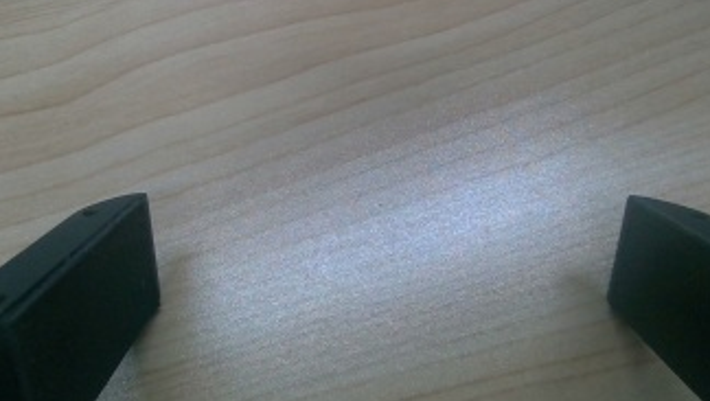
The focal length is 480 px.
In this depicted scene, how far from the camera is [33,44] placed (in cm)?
12.6

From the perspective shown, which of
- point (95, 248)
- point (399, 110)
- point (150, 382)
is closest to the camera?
point (95, 248)

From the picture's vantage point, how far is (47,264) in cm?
6.3

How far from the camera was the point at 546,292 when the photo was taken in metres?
0.102

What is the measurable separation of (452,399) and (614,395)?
0.032m

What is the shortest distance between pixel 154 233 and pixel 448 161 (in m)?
0.070

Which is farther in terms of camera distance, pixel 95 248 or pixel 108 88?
pixel 108 88

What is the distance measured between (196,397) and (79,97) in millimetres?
81

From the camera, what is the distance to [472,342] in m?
0.098

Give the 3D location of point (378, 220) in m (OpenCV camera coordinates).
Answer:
(0.005, 0.004, 0.108)

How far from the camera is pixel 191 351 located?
3.75 inches

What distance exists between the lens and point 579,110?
0.398 feet

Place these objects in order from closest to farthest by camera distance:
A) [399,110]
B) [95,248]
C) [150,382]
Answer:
[95,248] < [150,382] < [399,110]

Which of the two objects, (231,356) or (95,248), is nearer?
(95,248)

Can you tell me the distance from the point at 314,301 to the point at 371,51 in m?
0.068

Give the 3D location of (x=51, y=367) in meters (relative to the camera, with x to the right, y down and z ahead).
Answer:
(-0.039, 0.021, 0.060)

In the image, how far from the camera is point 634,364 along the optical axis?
0.097 m

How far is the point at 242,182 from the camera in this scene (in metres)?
0.110

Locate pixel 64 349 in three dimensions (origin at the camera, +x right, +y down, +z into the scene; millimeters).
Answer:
(-39, 20, 62)

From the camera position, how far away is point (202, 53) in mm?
126

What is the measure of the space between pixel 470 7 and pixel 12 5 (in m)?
0.132

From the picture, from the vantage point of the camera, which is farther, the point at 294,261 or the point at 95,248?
the point at 294,261

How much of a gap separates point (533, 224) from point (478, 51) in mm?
50
